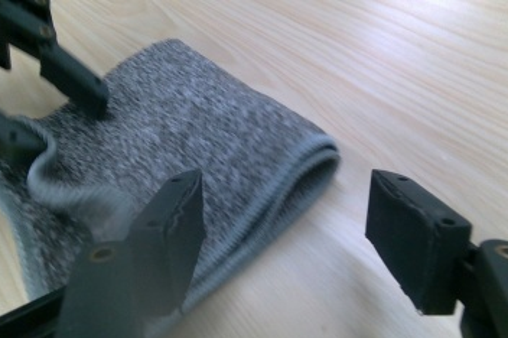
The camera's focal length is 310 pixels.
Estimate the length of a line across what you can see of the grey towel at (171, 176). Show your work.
Real size ~ 13.2 cm
Edges: (21, 261), (289, 110)
Size in pixels = sqrt((289 - 21)**2 + (261 - 110)**2) = 308 px
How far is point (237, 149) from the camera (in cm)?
13.7
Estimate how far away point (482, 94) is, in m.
0.171
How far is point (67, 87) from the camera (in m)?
0.168
